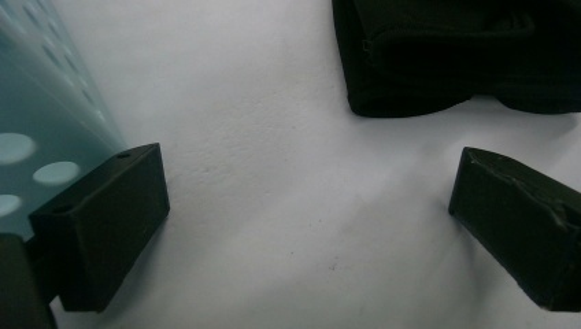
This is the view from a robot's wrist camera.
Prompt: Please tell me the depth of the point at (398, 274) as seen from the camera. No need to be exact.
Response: 89 mm

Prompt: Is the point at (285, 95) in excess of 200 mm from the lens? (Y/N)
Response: N

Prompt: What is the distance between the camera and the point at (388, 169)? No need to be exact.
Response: 104 mm

